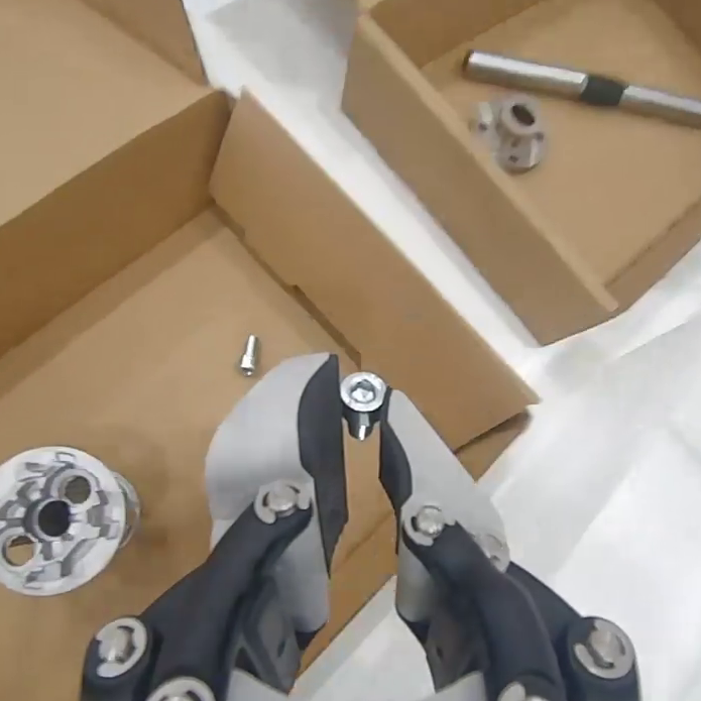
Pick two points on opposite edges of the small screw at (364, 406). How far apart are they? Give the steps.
Physical span ≈ 1.9 cm
Edge pixels: (364, 371), (364, 440)
Apparent span = 440 - 371 = 69 px
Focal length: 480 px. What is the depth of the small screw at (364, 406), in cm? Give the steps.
Depth = focal length * physical span / apparent span = 480 * 1.9 / 69 = 13.2 cm
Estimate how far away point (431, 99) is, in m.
0.257
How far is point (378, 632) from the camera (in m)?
0.273
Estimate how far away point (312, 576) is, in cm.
9.3
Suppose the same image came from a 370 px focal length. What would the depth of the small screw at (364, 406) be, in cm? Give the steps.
Depth = focal length * physical span / apparent span = 370 * 1.9 / 69 = 10.2 cm
